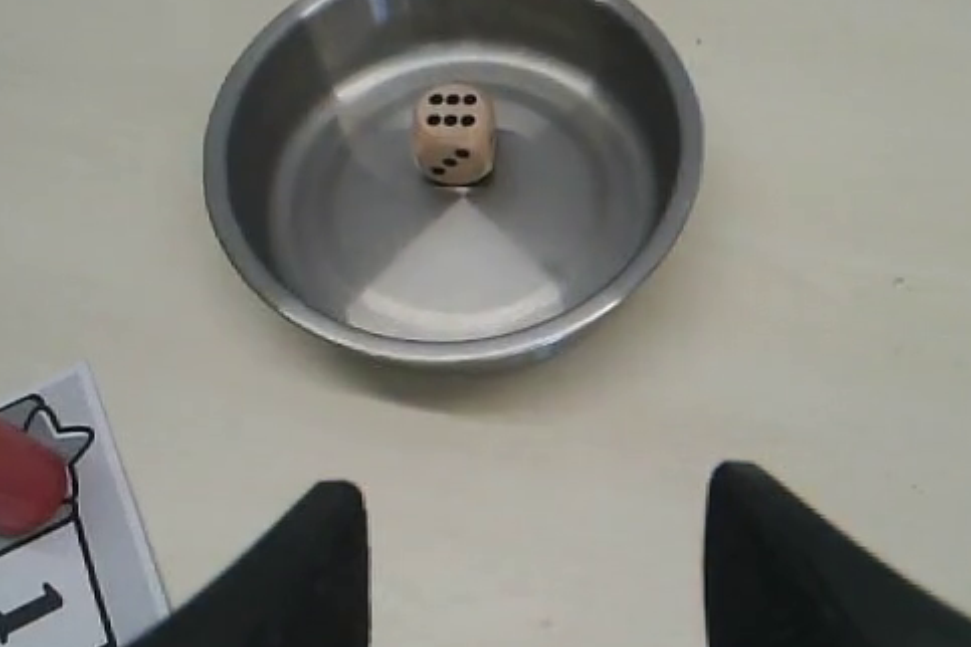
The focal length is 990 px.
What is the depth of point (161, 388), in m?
0.37
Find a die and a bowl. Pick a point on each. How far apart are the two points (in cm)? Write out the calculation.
Die: pixel (451, 113), depth ≈ 37.0 cm
Bowl: pixel (399, 268), depth ≈ 37.7 cm
Offset in the image plane ≈ 6.1 cm
Depth offset = 37.7 - 37.0 = 0.7 cm
Straight-line distance = sqrt(offset in the image plane^2 + depth offset^2) = sqrt(6.1^2 + 0.7^2) = 6.1 cm
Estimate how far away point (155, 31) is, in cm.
44.6
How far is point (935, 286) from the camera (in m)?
0.36
